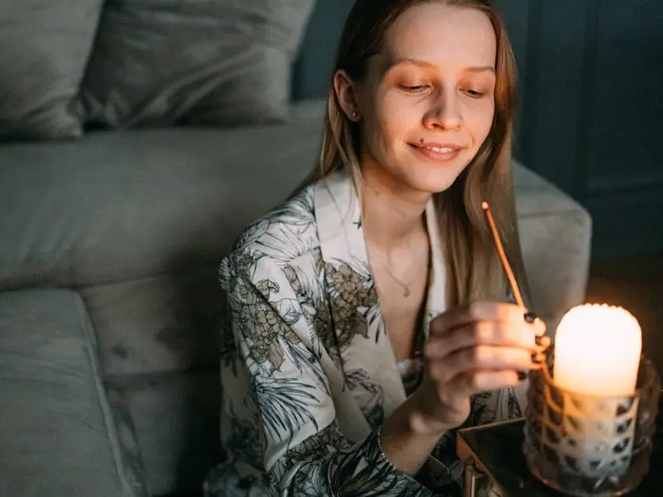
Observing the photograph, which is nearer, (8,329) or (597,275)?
(8,329)

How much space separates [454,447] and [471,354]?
0.43 m

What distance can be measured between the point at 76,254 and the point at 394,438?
687mm

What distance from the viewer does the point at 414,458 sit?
913 mm

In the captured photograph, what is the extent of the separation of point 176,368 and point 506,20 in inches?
51.0

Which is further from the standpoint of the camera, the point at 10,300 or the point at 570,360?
the point at 10,300

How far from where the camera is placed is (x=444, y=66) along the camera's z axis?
1040mm

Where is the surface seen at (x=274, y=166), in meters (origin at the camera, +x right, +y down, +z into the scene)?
(-0.10, -0.15, 1.63)

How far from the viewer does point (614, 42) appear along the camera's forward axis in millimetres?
2299

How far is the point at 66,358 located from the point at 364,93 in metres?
0.49

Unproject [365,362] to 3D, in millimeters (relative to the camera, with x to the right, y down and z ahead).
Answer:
(43, 146, 1147)

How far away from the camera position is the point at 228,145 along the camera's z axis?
1.74m

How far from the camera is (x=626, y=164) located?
2447 mm

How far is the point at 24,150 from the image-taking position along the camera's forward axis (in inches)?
67.4

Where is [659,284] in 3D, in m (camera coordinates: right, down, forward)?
(0.84, 0.09, 2.33)

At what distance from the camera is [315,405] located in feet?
3.35

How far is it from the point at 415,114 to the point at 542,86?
4.48 ft

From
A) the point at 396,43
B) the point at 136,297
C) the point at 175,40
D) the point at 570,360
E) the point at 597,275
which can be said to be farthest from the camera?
the point at 597,275

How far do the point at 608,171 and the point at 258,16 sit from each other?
1.11 m

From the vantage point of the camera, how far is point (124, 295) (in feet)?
4.54

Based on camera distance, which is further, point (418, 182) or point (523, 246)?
point (523, 246)

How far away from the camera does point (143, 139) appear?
69.9 inches

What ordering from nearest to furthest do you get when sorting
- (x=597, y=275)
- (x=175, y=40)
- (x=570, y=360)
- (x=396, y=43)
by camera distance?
1. (x=570, y=360)
2. (x=396, y=43)
3. (x=175, y=40)
4. (x=597, y=275)
